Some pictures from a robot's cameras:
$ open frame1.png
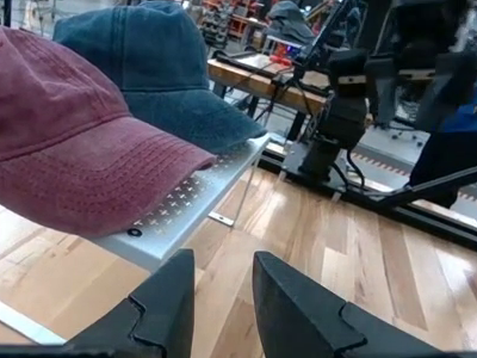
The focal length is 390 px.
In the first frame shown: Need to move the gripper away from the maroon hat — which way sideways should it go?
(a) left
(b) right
(b) right

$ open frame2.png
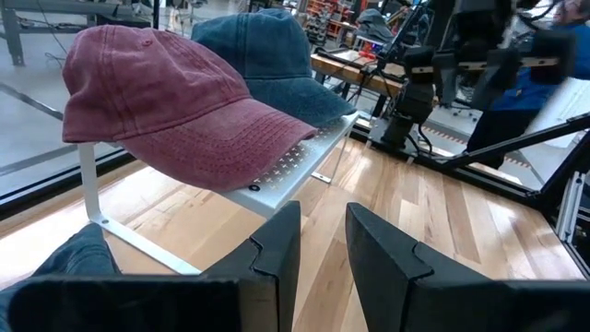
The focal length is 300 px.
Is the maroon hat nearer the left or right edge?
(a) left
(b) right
(a) left

